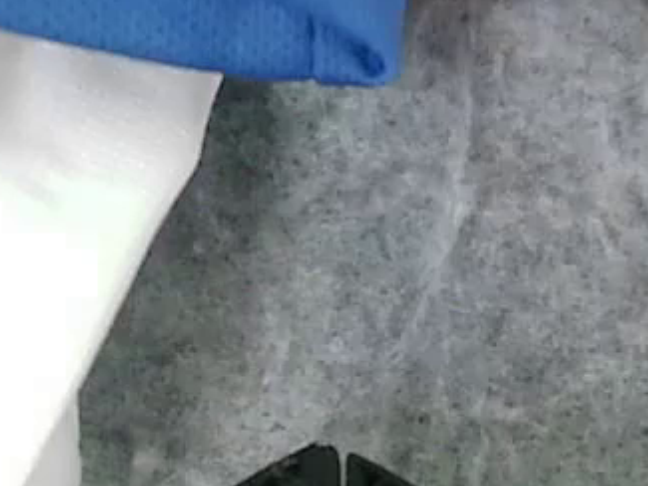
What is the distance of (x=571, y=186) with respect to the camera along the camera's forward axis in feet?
0.454

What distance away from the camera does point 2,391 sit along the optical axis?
0.111 meters

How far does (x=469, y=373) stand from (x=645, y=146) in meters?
0.045

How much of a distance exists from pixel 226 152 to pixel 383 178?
26 mm

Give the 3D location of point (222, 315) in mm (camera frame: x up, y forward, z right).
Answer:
(-12, 143, -16)

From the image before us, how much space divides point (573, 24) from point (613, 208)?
3.0cm

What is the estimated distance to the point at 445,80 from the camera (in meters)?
0.145

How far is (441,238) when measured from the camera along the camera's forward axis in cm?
14.0

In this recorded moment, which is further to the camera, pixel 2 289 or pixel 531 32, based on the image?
pixel 531 32

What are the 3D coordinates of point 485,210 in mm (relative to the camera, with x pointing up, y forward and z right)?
(5, 140, 25)

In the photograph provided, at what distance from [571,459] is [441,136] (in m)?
0.054

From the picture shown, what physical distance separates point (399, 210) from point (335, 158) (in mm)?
13

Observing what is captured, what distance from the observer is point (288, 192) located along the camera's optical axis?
145mm

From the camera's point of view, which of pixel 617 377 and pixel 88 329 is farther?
pixel 617 377

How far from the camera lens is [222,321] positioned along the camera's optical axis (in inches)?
5.64

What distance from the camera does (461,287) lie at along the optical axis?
0.453 ft

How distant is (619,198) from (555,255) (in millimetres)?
13

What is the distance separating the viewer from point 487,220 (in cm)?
14.0

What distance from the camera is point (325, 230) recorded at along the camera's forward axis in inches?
5.64

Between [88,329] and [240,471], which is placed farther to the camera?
[240,471]

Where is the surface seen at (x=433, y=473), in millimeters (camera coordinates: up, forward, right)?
(-35, 133, 17)
